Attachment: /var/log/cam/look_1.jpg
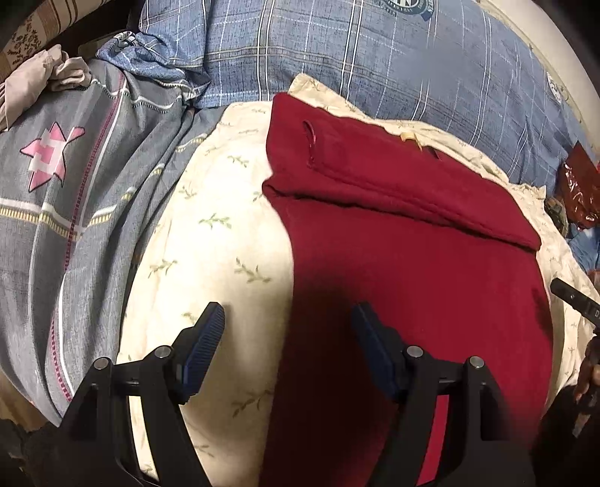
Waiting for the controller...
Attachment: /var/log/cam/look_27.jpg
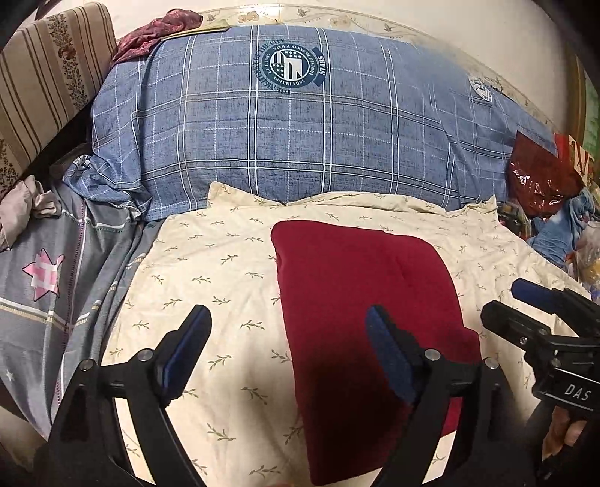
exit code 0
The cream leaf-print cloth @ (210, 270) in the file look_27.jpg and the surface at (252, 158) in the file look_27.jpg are 9.9 inches apart.
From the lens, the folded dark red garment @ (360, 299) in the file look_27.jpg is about 7.8 inches away.
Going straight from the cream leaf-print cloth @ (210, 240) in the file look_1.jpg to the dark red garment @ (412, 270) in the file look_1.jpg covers 5.9 inches.
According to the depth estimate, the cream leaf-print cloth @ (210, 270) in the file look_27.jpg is 11.9 inches from the camera.
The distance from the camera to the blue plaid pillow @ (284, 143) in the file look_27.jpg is 17.1 inches.
